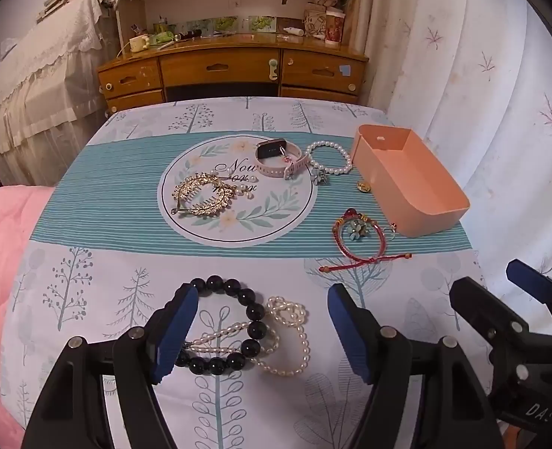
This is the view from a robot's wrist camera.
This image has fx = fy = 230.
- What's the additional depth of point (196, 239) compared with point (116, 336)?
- 72 millimeters
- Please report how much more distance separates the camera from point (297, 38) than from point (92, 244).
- 641 millimeters
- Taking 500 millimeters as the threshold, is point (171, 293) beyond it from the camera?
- No
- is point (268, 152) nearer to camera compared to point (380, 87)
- Yes
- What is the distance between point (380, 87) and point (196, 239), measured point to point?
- 808 millimeters
